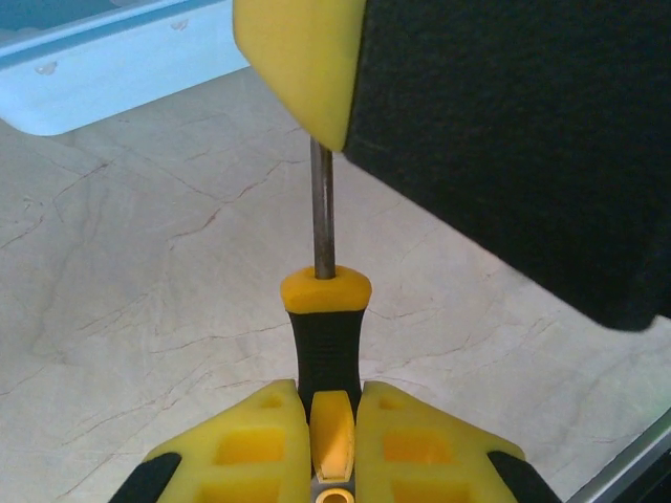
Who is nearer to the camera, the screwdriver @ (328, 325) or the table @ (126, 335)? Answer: the screwdriver
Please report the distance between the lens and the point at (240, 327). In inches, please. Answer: about 7.8 inches
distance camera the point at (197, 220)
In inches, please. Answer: about 7.8 inches
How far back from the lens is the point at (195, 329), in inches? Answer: about 7.6 inches
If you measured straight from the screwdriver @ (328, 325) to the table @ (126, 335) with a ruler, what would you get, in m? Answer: about 0.139 metres
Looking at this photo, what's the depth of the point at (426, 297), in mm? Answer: about 225 millimetres
